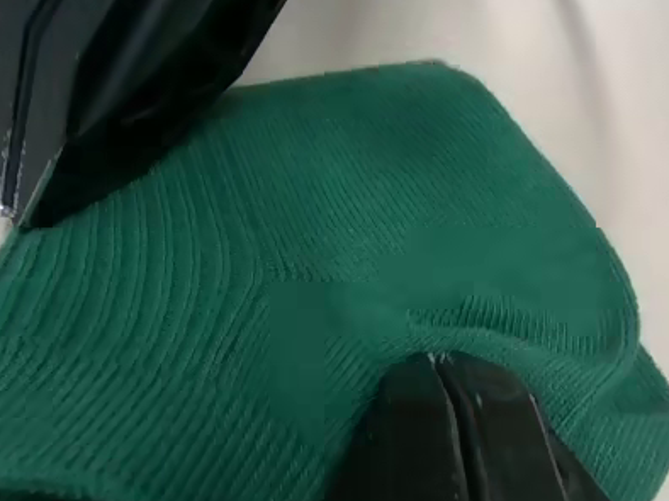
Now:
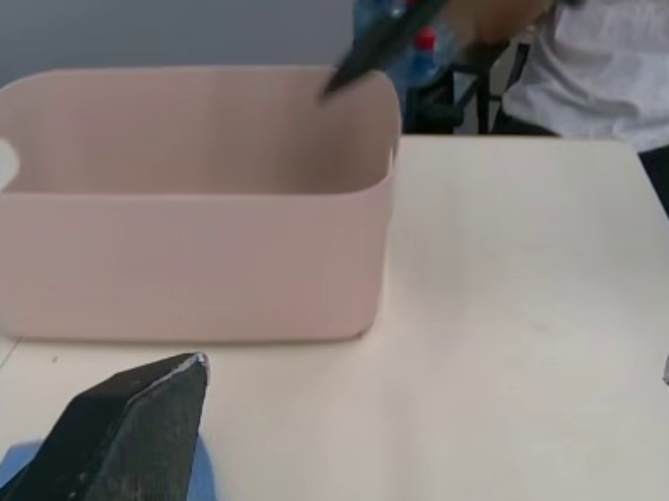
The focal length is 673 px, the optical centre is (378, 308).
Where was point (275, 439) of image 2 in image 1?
out of view
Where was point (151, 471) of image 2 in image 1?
on the gripper
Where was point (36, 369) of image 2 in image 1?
out of view
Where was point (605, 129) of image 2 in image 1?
out of view
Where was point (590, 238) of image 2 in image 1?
out of view
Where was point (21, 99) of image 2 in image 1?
out of view
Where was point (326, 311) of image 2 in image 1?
out of view
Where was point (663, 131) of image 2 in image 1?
out of view
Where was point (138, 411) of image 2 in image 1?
on the gripper
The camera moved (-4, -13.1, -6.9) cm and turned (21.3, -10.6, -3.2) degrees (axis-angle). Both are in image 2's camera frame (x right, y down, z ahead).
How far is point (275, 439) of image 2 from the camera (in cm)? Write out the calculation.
Same point in image 1: out of view, so can't triangulate
Estimated depth ~ 31.4 cm
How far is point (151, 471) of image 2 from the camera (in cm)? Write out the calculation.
Same point in image 1: it moves with the camera, so can't triangulate
Estimated depth ~ 7.7 cm
